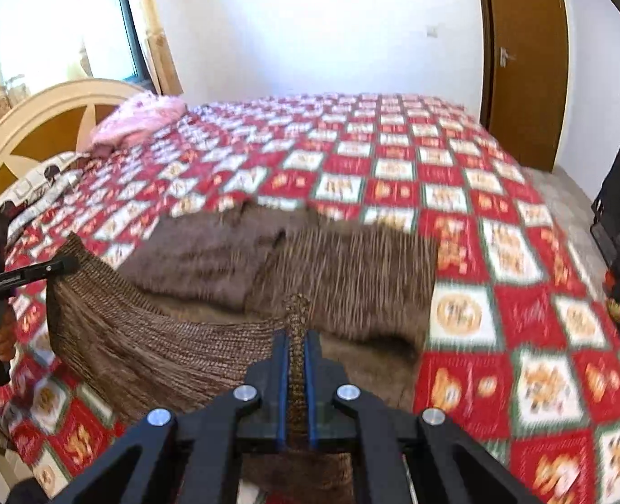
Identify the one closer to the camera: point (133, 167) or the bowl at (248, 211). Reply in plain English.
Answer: I can't tell, because I don't see any bowl.
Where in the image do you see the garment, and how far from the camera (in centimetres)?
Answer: (346, 272), 31.2 cm
